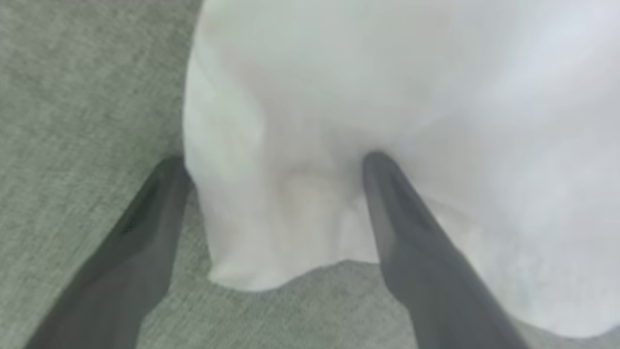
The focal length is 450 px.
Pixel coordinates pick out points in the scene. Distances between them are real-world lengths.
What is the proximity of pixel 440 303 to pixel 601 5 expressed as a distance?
0.065 meters

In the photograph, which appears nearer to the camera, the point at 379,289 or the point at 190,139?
the point at 190,139

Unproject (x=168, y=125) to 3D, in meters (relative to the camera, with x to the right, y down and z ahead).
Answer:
(-0.027, -0.010, 0.087)

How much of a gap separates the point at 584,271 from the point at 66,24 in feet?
0.413

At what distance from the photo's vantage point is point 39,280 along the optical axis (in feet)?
0.333

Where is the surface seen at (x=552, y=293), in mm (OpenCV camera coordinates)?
(60, 29, 113)

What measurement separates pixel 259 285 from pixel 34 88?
0.205 ft

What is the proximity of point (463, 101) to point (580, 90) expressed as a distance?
0.082 ft

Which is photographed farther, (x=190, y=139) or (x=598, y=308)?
(x=598, y=308)

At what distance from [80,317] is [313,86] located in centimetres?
5.5

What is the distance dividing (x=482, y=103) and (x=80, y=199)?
86 millimetres

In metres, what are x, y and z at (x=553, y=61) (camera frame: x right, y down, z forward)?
(0.049, -0.023, 0.088)

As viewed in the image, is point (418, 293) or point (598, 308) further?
point (598, 308)

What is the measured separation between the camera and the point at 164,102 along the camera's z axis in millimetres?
84

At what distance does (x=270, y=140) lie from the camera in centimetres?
9.0

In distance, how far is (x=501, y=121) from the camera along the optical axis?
0.094 meters

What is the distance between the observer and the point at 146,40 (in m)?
0.079

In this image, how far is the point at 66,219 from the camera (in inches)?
3.72

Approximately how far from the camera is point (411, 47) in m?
0.084

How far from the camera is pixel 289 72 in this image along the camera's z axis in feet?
0.277

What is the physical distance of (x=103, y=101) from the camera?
8.3 cm
